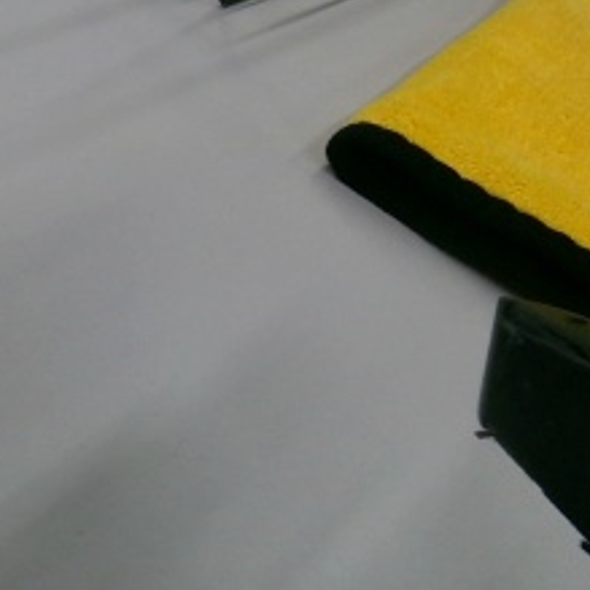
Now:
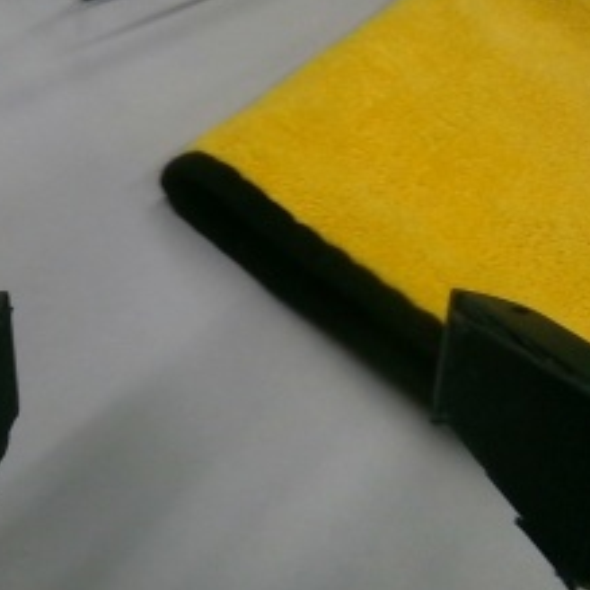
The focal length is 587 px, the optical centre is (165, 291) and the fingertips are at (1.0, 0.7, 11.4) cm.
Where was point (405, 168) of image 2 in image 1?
[544, 139]
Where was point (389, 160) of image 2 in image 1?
[528, 132]
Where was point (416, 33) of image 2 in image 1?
[531, 30]
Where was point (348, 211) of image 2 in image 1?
[505, 170]
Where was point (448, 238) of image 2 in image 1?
out of view
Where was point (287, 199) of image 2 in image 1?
[451, 159]
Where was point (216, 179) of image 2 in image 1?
[386, 143]
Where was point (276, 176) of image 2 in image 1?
[437, 141]
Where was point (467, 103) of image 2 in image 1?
[589, 87]
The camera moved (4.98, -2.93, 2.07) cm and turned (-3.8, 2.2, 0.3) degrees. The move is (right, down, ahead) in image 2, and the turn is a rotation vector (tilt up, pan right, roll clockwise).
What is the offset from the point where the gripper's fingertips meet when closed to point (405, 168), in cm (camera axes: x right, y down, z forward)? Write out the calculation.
Same point in image 1: (544, 139)
Lens distortion: small
Corrected for the turn = (544, 139) rotated by (3.8, -2.2, -0.3) degrees = (519, 99)
Parallax in x = 519 − 405 = 114 px
Pixels from centre = 519 − 165 = 354 px
Depth = (focal length × move right − pixels from centre × move ahead) / parallax = (587 × 4.98 − 354 × 2.07) / 114 = (2923.26 − 732.78) / 114 = 2190.48 / 114 = 19.2 cm
Right of the camera = (x − centre x) × depth / focal length = (405 − 165) × 19.2 / 587 = 7.9 cm
Down from the camera = (y − centre y) × depth / focal length = (168 − 291) × 19.2 / 587 = -4.0 cm
Offset = (right, down, depth) − fingertips = (7.9, -4.0, 19.2) − (1.0, 0.7, 11.4) = (6.9, -4.7, 7.8) cm
Is that point where the fingertips would close? no
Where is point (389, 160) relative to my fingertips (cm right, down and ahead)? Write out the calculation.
Same point in image 1: (528, 132)
Lens distortion: small
Corrected for the turn = (528, 132) rotated by (3.8, -2.2, -0.3) degrees = (504, 92)
Parallax in x = 504 − 389 = 115 px
Pixels from centre = 504 − 165 = 339 px
Depth = (focal length × move right − pixels from centre × move ahead) / parallax = (587 × 4.98 − 339 × 2.07) / 115 = (2923.26 − 701.73) / 115 = 2221.53 / 115 = 19.3 cm
Right of the camera = (x − centre x) × depth / focal length = (389 − 165) × 19.3 / 587 = 7.4 cm
Down from the camera = (y − centre y) × depth / focal length = (160 − 291) × 19.3 / 587 = -4.3 cm
Offset = (right, down, depth) − fingertips = (7.4, -4.3, 19.3) − (1.0, 0.7, 11.4) = (6.4, -5.0, 7.9) cm
Is that point where the fingertips would close? no
